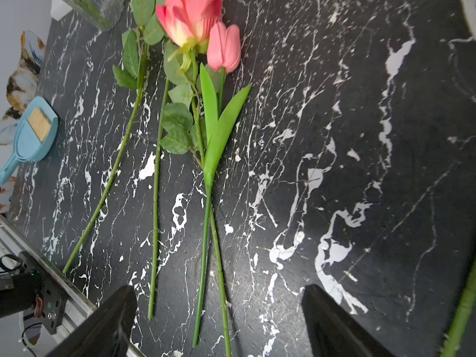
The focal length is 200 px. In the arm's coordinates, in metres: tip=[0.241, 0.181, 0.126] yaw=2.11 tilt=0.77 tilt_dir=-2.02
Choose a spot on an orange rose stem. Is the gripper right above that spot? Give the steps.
Orange rose stem: at (165, 94)
Spot straight below the gripper: (276, 255)
Offset right in the picture: about -0.144 m
Offset up in the picture: about 0.191 m
Picture right, in the arm's axes = (cos(yaw), sin(yaw)) = (cos(2.11), sin(2.11)) = (-0.513, 0.858)
Picture up, in the arm's axes = (-sin(yaw), cos(yaw)) = (-0.858, -0.513)
Move = offset right * picture right + offset up * picture up = -0.144 * (-0.513, 0.858) + 0.191 * (-0.858, -0.513) = (-0.090, -0.222) m
Target = tip + move = (0.241, 0.181) + (-0.090, -0.222) = (0.151, -0.041) m
Length of the move = sqrt((-0.090)^2 + (-0.222)^2) = 0.240 m
Lined up (within 0.02 m)? 0.240 >= 0.02, so no
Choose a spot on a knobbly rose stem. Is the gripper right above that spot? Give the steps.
Knobbly rose stem: at (143, 56)
Spot straight below the gripper: (276, 255)
Offset right in the picture: about -0.185 m
Offset up in the picture: about 0.256 m
Picture right, in the arm's axes = (cos(yaw), sin(yaw)) = (cos(2.11), sin(2.11)) = (-0.513, 0.858)
Picture up, in the arm's axes = (-sin(yaw), cos(yaw)) = (-0.858, -0.513)
Move = offset right * picture right + offset up * picture up = -0.185 * (-0.513, 0.858) + 0.256 * (-0.858, -0.513) = (-0.125, -0.290) m
Target = tip + move = (0.241, 0.181) + (-0.125, -0.290) = (0.116, -0.109) m
Length of the move = sqrt((-0.125)^2 + (-0.290)^2) = 0.316 m
Lined up (within 0.02 m)? 0.316 >= 0.02, so no
